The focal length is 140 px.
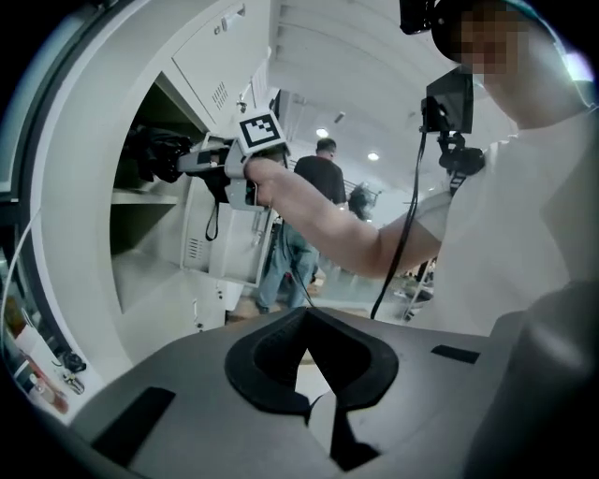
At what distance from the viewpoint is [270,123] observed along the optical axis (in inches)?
7.14

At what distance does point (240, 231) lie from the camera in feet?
1.278

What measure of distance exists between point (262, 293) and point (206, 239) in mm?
1035

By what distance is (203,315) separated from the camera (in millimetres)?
575

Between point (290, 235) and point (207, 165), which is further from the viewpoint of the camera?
point (290, 235)

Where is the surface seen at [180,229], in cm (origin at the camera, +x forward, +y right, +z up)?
(35.5, -37.3, 2.8)

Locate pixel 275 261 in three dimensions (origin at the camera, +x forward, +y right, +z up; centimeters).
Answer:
(116.0, -22.0, -19.0)

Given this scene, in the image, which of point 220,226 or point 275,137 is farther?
point 220,226

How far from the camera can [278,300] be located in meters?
1.536

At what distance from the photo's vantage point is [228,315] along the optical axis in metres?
1.154

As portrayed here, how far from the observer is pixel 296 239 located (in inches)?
43.99

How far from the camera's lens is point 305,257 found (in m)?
1.118

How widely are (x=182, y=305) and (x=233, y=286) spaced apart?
71.7cm

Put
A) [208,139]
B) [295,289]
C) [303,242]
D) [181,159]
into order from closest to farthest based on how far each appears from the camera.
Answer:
[181,159]
[208,139]
[303,242]
[295,289]

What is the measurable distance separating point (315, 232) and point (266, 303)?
1288 millimetres

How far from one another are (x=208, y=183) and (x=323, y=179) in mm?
1112

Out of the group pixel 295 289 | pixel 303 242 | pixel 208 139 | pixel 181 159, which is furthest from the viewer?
pixel 295 289

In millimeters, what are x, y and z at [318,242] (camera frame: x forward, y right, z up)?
(251, 30, -7)

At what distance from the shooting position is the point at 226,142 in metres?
0.178

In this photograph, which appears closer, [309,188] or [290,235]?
[309,188]

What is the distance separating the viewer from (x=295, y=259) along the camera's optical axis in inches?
46.02

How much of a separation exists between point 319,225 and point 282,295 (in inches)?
62.69

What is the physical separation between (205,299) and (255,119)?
75.4 centimetres
